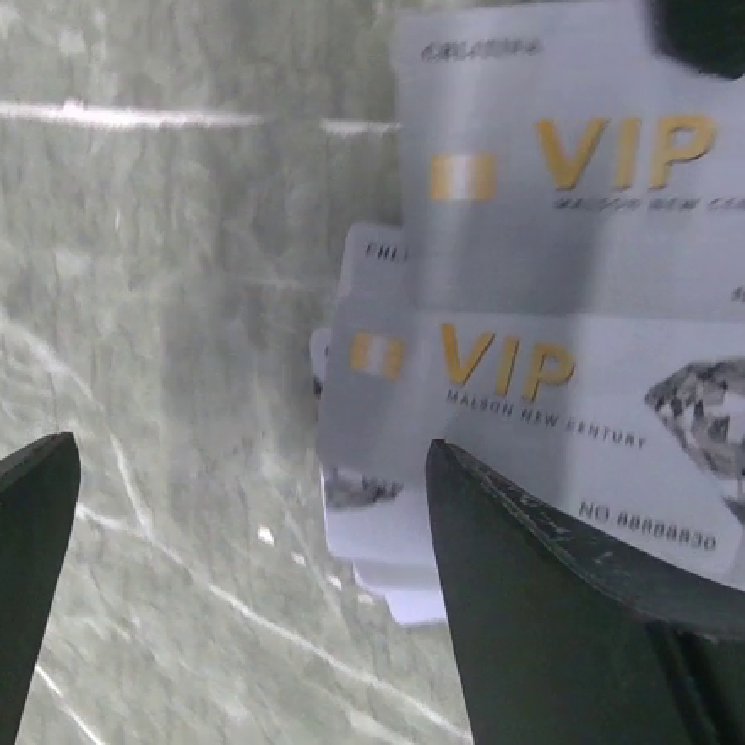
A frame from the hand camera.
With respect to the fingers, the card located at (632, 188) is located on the right.
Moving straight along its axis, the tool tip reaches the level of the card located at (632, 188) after 2.3 cm.
